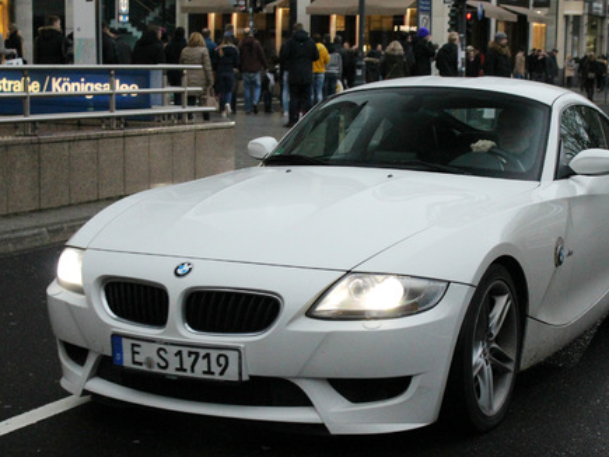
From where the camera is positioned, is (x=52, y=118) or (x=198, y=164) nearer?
(x=52, y=118)

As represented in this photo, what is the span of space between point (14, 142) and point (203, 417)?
6699 mm

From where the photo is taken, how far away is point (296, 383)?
4092 millimetres

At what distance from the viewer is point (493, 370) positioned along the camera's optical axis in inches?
186

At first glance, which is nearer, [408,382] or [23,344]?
[408,382]

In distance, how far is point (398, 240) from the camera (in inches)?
169

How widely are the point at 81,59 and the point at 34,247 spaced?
5424mm

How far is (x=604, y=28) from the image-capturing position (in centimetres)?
6525

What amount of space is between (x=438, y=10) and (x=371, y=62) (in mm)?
18920

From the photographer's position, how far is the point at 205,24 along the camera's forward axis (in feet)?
175

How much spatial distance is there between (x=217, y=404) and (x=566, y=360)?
232cm

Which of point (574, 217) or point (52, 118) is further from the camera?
point (52, 118)

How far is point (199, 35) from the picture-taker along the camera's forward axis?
20.7 m

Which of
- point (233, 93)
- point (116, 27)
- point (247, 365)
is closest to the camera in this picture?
point (247, 365)

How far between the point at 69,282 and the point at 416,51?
19056mm

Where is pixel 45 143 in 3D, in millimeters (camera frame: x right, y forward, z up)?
(-2323, 10794, 760)

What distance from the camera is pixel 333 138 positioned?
229 inches

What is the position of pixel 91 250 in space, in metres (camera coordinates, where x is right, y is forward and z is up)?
(-0.81, 4.56, -0.08)

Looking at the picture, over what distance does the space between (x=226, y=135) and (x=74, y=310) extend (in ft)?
31.2

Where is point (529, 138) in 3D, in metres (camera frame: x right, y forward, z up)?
(1.05, 5.53, 0.42)

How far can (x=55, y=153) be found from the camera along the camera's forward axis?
1097cm

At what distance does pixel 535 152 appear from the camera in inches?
215

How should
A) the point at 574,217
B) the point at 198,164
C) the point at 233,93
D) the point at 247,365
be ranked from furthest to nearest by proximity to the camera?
the point at 233,93 > the point at 198,164 > the point at 574,217 > the point at 247,365
